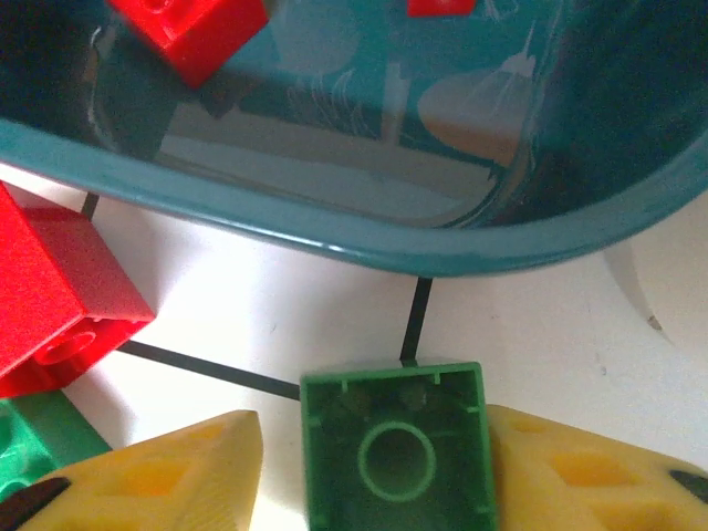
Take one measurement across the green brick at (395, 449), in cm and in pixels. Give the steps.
True span ≈ 3.3 cm
Edge pixels: (304, 453), (489, 446)
Span in the image = √((489 − 304)² + (453 − 446)²) = 185 px
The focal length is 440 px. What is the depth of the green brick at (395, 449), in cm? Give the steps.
Distance from the camera = focal length × true span ÷ span in the image = 440 × 3.3 ÷ 185 = 7.8 cm
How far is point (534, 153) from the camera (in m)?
0.120
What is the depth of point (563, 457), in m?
0.069
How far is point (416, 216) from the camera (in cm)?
12.0
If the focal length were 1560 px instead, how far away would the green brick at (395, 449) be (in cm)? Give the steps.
Distance from the camera = focal length × true span ÷ span in the image = 1560 × 3.3 ÷ 185 = 27.8 cm
